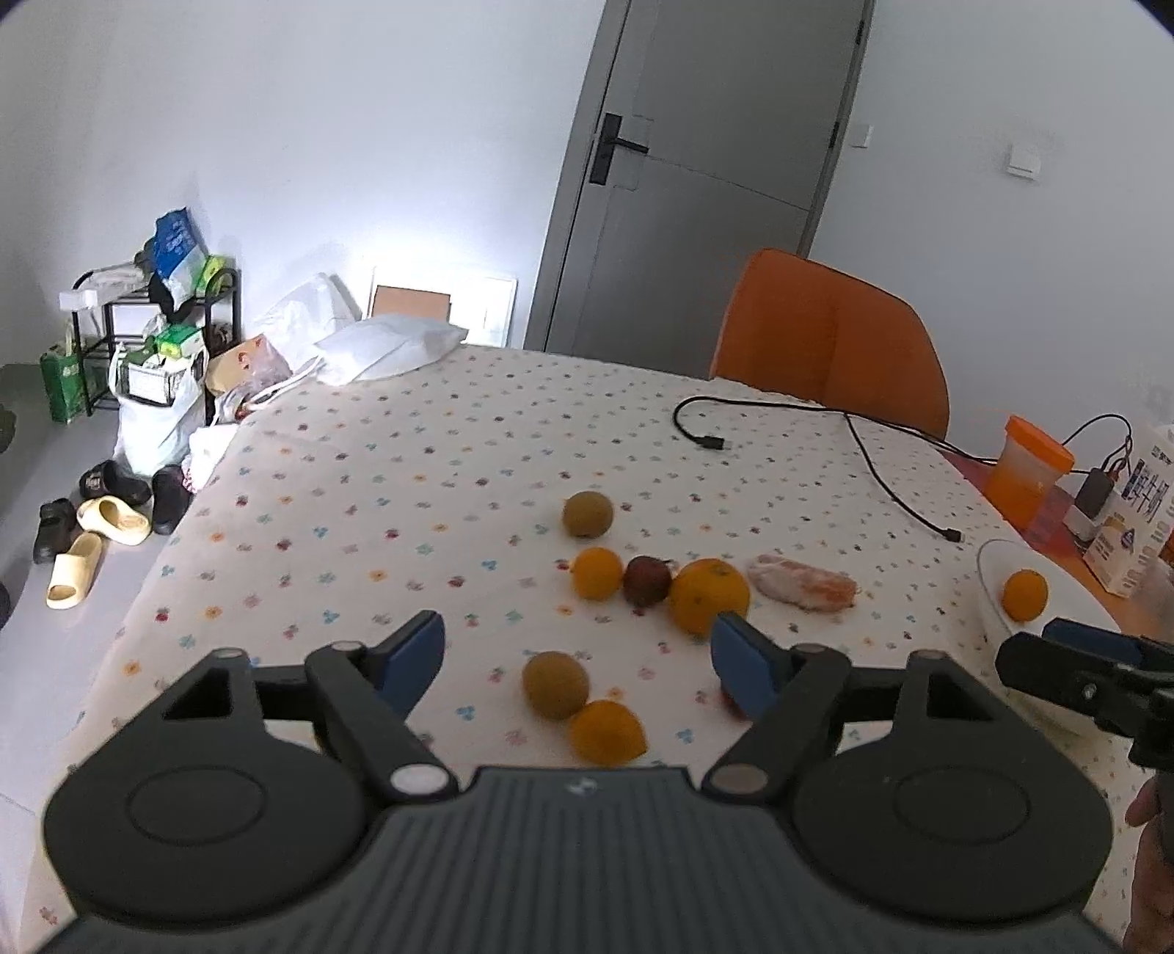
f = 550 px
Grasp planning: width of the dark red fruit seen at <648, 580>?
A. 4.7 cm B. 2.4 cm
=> B
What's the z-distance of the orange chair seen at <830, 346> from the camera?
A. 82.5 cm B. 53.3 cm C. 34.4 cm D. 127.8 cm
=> A
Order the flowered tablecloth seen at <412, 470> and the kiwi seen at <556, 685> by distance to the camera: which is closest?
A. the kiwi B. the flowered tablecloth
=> A
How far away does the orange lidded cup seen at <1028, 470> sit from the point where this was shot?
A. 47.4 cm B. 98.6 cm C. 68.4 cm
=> A
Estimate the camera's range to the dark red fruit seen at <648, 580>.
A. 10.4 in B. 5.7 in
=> A
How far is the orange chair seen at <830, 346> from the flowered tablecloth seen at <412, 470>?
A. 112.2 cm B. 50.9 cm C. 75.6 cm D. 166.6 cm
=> C
